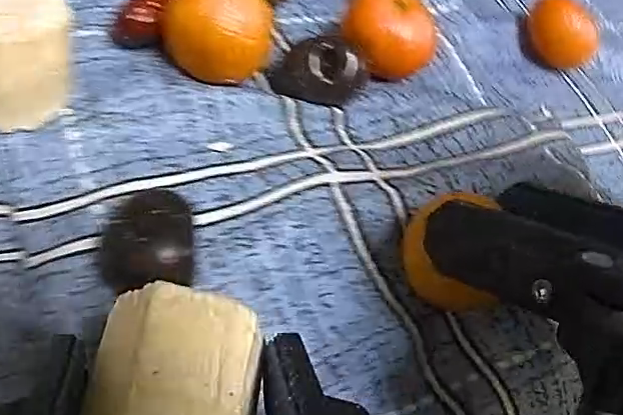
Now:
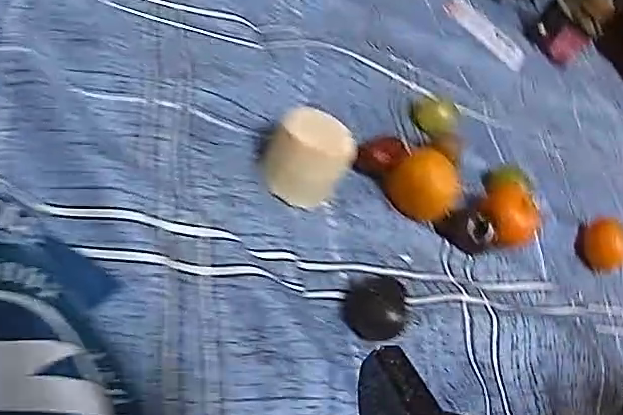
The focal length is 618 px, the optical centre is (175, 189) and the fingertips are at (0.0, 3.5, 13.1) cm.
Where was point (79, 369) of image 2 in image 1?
out of view
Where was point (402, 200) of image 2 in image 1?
[192, 63]
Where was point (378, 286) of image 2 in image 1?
[131, 212]
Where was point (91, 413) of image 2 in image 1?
out of view
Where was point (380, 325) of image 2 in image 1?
[152, 273]
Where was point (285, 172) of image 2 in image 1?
out of view
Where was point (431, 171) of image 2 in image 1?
[210, 6]
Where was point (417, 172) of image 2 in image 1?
[186, 15]
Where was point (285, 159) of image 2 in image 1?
out of view
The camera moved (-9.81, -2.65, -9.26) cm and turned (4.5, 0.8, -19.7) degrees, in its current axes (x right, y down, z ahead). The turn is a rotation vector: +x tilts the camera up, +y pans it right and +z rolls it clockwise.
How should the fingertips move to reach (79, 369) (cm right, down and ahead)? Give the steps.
Same point in image 1: out of view, so can't triangulate
Estimated depth ≈ 18.0 cm
Right of the camera ≈ -2.9 cm
Down from the camera ≈ 5.5 cm
Offset = (right, down, depth) - fingertips = (-2.9, 5.5, 18.0) - (0.0, 3.5, 13.1) = (-2.9, 2.0, 4.9) cm
If I closed now, would that point be between the fingertips? no
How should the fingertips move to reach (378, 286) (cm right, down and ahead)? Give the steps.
Same point in image 1: (131, 212)
Lens distortion: small
With the camera's turn undone = (131, 212) rotated by (-4.5, -0.8, 19.7) degrees = (109, 242)
Shift in x = 109 - 378 = -269 px
Pixels from centre = 109 - 175 = -66 px
Depth = (focal length × move right - pixels from centre × move ahead) / shift = (618 × (-9.81) - (-66) × (-9.26)) / (-269) = (-6062.58 - 611.16) / (-269) = -6673.74 / (-269) = 24.8 cm
Right of the camera ≈ 8.5 cm
Down from the camera ≈ 4.1 cm
Offset = (right, down, depth) - fingertips = (8.5, 4.1, 24.8) - (0.0, 3.5, 13.1) = (8.5, 0.6, 11.7) cm
If I closed now, would that point be between the fingertips? no
